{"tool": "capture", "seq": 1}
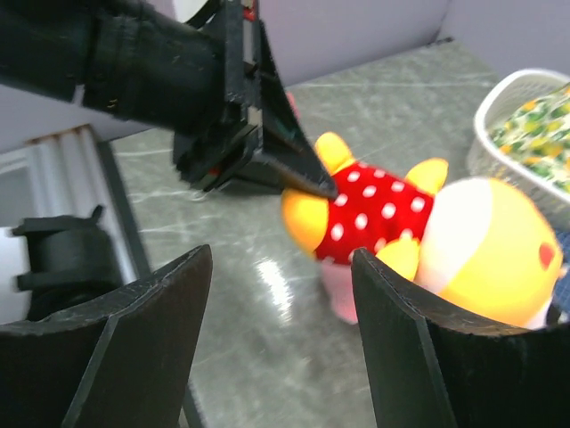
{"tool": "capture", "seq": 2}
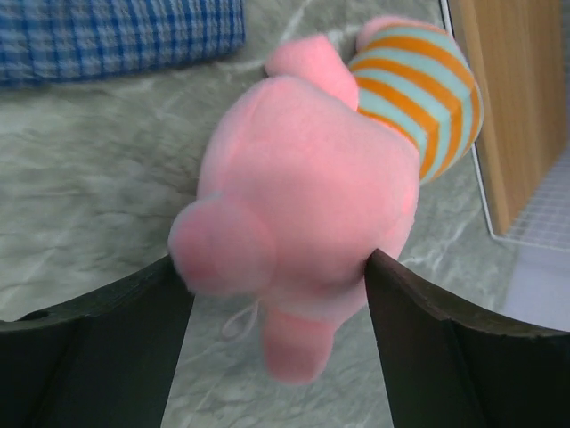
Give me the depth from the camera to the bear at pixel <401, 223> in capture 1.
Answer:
220mm
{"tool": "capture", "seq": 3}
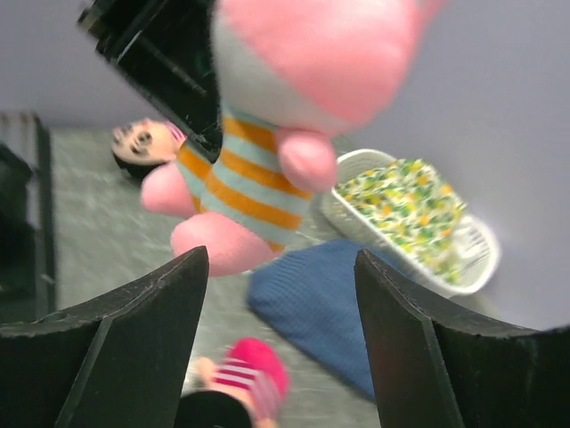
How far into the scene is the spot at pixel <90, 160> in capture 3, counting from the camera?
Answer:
641mm
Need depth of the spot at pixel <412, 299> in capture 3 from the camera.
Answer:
89mm
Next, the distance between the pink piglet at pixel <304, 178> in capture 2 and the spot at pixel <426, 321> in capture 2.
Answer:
60mm
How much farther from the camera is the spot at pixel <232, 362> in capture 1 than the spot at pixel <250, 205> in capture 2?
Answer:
263mm
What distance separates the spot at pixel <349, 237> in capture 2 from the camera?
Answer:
124mm
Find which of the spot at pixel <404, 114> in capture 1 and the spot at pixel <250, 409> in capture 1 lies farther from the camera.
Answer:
The spot at pixel <404, 114> in capture 1
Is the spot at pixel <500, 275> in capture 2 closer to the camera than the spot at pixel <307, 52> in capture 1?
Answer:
Yes
